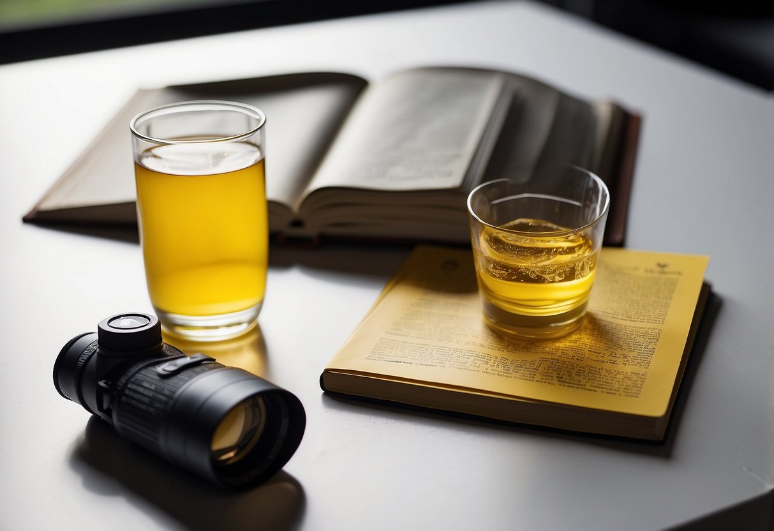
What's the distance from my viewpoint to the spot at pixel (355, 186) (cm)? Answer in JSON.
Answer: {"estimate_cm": 83.2}
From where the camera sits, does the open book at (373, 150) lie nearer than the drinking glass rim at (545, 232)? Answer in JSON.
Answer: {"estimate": false}
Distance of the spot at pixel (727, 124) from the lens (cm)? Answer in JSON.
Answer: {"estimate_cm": 102.7}
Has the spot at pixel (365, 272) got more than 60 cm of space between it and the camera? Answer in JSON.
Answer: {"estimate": true}
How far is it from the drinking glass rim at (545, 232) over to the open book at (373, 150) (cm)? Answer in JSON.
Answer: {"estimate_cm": 19.5}
